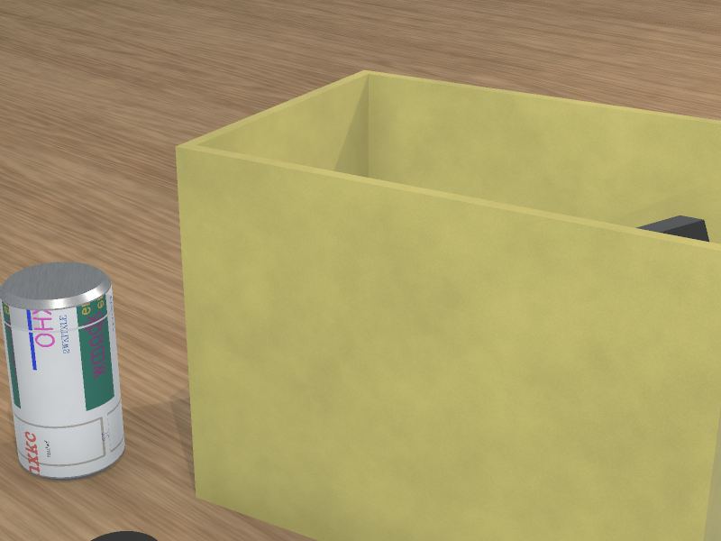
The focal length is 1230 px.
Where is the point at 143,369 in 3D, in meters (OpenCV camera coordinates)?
(-0.158, 0.072, 0.897)

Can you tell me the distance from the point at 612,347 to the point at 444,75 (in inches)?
46.81

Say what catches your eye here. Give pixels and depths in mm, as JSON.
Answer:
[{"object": "can", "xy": [63, 369], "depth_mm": 727}]

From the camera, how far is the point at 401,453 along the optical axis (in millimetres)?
649

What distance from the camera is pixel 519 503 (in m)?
0.621

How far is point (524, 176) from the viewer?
77.4 centimetres

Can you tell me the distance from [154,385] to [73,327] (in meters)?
0.164

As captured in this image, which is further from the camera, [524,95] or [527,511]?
[524,95]

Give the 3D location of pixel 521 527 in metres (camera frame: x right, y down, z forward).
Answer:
(0.082, 0.131, 0.626)

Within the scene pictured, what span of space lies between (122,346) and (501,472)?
1.319 ft

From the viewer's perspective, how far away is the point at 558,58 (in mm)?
1810

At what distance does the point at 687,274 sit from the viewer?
0.534m

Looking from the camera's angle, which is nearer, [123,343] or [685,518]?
[685,518]

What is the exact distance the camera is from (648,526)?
23.09 inches

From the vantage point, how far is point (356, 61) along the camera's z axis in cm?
178.6

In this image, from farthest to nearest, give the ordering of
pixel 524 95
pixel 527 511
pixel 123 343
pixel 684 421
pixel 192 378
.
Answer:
pixel 123 343
pixel 524 95
pixel 192 378
pixel 527 511
pixel 684 421

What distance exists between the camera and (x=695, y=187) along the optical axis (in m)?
0.720

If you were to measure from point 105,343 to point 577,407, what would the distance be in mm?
301
